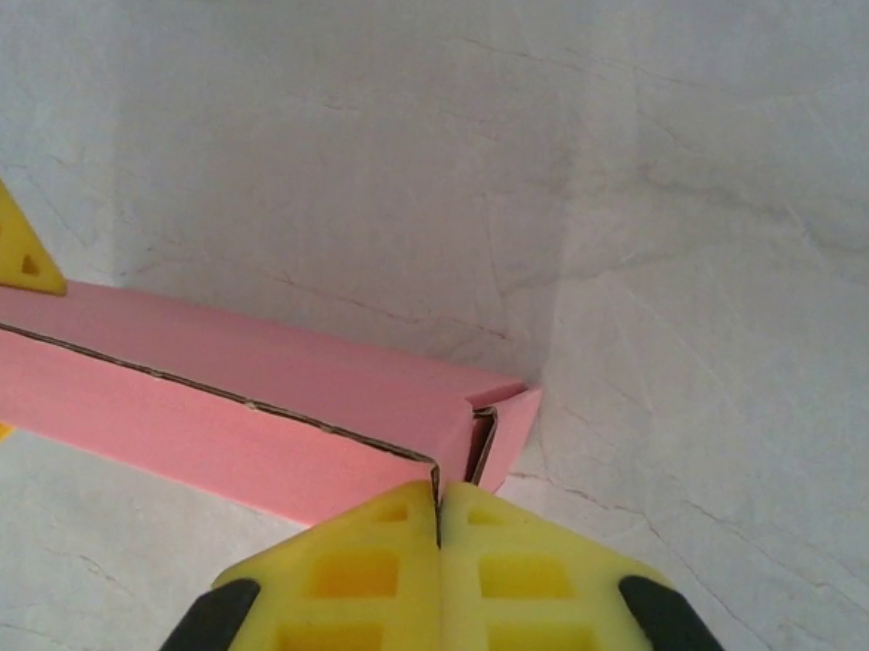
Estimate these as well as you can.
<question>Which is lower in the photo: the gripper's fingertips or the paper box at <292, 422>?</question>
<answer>the gripper's fingertips</answer>
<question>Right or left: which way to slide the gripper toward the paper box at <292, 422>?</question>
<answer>left</answer>
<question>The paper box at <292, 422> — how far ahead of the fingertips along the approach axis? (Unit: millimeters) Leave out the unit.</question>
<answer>14</answer>
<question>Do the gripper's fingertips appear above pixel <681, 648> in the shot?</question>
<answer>yes</answer>
